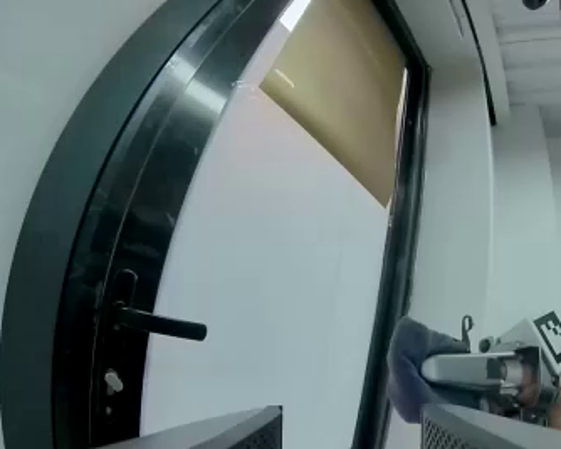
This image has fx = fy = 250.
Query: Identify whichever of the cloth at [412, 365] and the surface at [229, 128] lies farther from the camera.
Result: The surface at [229, 128].
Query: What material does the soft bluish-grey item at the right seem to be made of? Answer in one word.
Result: Fabric
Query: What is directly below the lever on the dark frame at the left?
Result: A small pale knob or key
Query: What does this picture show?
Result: A tilted close view of a dark-framed door with a white and tan panel, with a robotic gripper holding a bluish-grey cloth at the right.
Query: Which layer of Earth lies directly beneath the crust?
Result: The mantle
